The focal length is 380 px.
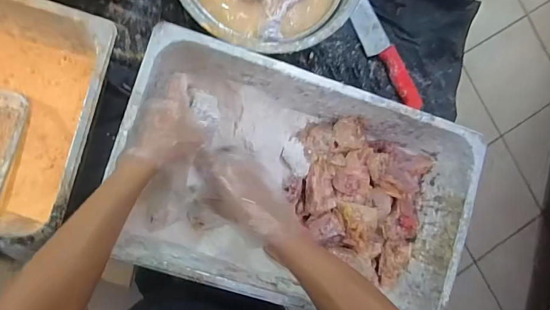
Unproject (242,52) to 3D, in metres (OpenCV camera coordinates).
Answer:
(-0.049, -0.147, 0.547)

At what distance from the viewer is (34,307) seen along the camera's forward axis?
33.9cm

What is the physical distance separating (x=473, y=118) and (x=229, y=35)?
1.417m

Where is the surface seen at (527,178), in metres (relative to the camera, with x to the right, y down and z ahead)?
(1.069, 0.104, 1.704)

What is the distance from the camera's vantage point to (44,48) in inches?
23.57

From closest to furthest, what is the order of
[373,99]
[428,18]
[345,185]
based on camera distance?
[373,99], [345,185], [428,18]

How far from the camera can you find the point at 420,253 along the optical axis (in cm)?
64.7

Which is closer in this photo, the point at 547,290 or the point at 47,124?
the point at 47,124

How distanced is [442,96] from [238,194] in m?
0.495

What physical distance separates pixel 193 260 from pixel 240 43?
0.330 m

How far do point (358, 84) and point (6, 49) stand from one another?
24.14 inches

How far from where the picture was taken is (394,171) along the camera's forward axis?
0.674 meters

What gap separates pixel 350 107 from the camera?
61.4cm

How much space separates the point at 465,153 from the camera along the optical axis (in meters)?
0.616

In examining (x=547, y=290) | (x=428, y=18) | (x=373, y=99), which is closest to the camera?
(x=373, y=99)

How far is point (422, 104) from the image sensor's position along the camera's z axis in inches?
30.12

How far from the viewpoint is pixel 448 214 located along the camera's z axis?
24.46 inches

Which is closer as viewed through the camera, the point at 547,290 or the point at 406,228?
the point at 406,228

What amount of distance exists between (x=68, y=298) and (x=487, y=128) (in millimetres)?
1680

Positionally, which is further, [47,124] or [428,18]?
[428,18]

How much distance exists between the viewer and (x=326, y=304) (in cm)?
45.4

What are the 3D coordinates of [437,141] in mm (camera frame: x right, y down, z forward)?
(271, -21, 663)

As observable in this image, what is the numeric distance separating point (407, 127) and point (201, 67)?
1.114 feet
